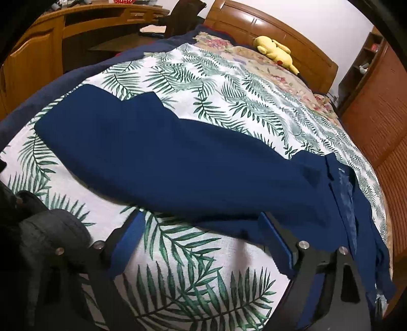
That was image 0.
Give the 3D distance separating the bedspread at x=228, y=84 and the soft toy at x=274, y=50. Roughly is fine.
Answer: 42 inches.
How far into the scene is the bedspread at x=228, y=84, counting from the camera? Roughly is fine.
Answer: 15 inches.
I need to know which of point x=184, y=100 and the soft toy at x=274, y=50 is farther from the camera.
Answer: The soft toy at x=274, y=50.
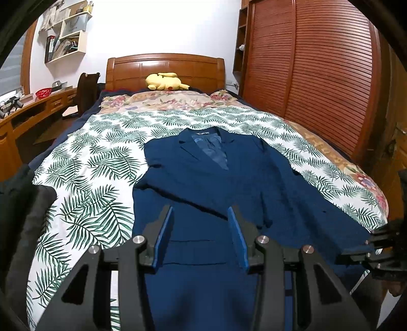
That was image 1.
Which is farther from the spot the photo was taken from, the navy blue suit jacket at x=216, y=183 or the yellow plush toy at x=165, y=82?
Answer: The yellow plush toy.
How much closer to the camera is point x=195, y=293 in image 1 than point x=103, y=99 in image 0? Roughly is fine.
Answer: 1 inch.
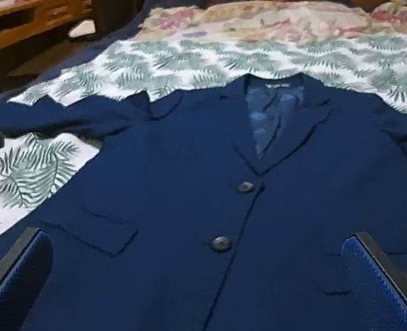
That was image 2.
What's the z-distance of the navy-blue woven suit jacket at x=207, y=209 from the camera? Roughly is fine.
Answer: 15 inches.
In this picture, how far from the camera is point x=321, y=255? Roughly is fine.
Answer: 12 inches.
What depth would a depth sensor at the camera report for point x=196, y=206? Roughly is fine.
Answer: 15 inches.
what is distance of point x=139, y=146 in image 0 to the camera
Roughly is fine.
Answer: 6 inches.
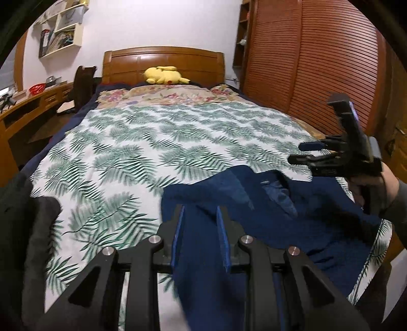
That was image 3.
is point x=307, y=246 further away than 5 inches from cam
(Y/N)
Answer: Y.
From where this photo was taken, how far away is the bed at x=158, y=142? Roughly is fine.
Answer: 20 inches.
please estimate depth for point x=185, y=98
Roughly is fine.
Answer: 46 inches.
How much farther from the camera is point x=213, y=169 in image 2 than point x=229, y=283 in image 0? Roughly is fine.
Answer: 14 inches.
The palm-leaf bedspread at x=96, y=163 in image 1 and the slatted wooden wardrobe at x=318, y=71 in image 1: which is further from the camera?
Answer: The slatted wooden wardrobe.
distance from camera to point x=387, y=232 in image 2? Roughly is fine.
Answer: 12 inches.
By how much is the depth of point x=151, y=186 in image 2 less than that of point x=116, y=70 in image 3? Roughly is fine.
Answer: 33 inches.
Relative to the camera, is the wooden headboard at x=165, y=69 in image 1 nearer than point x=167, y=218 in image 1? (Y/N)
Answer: N.
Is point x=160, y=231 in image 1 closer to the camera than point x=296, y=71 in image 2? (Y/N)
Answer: Y.
